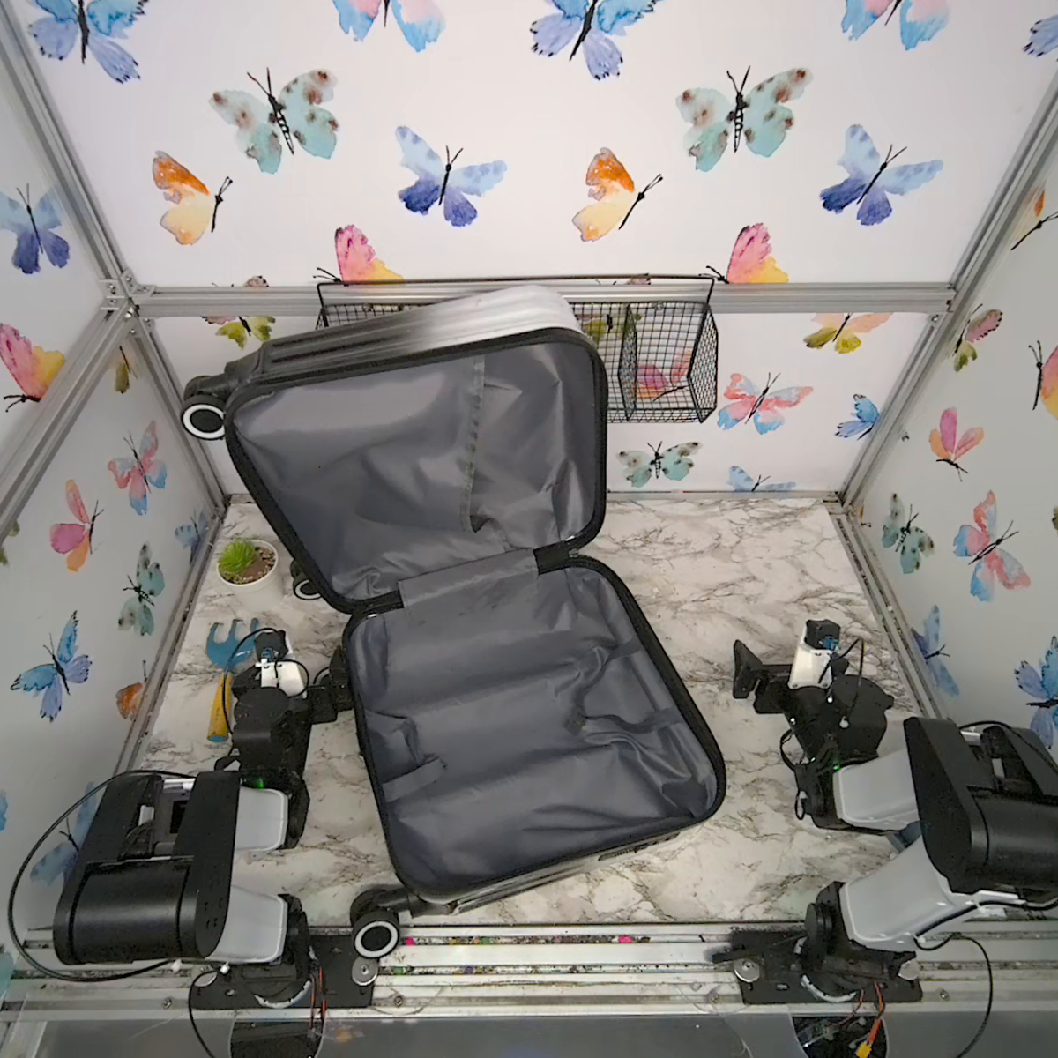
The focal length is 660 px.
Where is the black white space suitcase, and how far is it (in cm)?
(519, 704), 94.9 cm
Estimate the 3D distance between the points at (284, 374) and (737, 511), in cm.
85.5
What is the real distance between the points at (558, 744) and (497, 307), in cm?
57.1
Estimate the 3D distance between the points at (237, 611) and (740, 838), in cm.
81.1
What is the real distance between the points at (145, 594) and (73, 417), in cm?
34.1
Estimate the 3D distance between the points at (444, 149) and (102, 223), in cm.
46.2
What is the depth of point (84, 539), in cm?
90.9
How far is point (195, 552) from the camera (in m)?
1.214
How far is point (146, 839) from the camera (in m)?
0.503
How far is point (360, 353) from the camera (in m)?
0.683
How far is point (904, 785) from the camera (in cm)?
58.8
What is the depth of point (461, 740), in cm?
92.3
